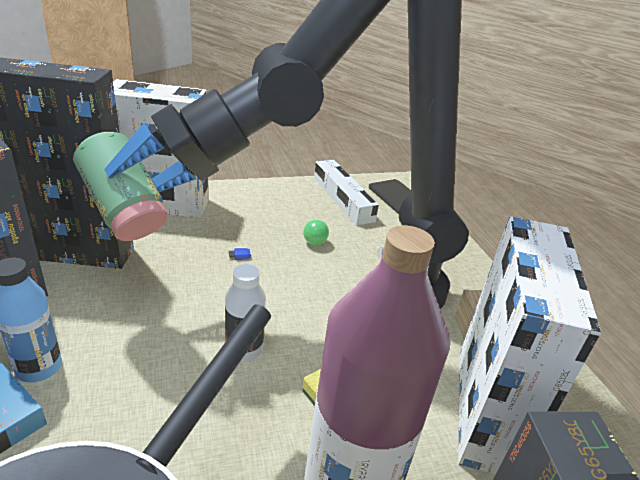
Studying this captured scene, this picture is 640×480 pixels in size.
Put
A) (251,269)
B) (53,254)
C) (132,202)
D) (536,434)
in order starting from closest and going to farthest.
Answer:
1. (536,434)
2. (132,202)
3. (251,269)
4. (53,254)

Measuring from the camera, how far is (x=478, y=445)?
1.712 feet

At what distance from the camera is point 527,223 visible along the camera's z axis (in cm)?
54.9

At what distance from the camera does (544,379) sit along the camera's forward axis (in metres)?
0.456

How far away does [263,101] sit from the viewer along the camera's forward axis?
55.2 cm

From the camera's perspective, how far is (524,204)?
2889mm

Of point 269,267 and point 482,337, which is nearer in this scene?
point 482,337

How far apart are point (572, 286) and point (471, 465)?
22.0 cm

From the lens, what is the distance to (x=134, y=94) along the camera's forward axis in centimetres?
77.6

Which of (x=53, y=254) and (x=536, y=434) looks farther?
(x=53, y=254)

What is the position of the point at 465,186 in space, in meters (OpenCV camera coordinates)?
(0.846, -0.311, 3.000)

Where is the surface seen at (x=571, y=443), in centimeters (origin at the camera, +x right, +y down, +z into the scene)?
(19.2, 15.5, 39.4)

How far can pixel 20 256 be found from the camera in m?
0.638

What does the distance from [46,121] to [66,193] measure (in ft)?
0.328

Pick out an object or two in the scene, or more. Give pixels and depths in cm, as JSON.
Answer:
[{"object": "box", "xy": [346, 192], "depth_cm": 93.4}, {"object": "ball", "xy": [316, 232], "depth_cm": 82.5}]

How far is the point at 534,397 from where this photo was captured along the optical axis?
1.543 ft

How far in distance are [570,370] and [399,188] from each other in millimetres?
629

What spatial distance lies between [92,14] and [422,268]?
113.05 inches
